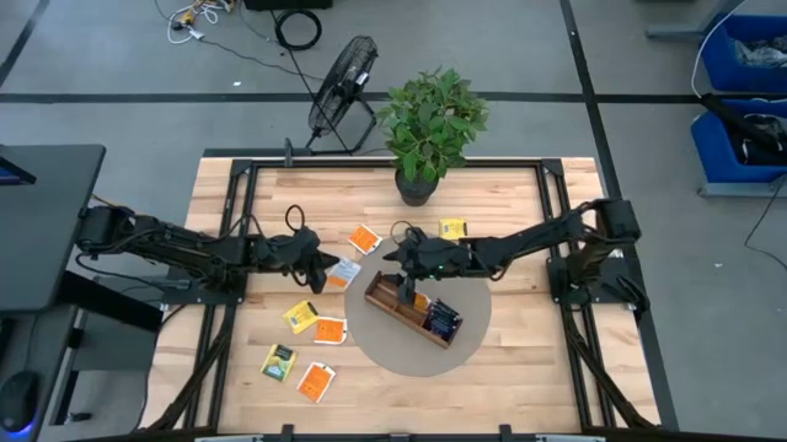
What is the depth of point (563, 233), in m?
0.686
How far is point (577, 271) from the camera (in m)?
0.891
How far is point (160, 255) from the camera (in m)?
0.802
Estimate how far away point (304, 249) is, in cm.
89.0
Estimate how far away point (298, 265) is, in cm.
90.8
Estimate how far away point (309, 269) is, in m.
0.919
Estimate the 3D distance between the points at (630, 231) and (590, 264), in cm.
20.7
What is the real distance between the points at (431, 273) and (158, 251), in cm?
56.6
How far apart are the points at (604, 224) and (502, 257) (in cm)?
18.8
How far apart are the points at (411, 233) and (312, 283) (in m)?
0.250
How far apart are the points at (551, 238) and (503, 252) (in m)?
0.097
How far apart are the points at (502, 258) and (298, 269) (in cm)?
46.1
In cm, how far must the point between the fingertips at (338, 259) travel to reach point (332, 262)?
2.5
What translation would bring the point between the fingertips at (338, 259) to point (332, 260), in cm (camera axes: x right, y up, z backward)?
-1.2, -0.1, 2.5
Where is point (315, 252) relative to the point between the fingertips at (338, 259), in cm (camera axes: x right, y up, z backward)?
-5.1, 2.2, 4.3
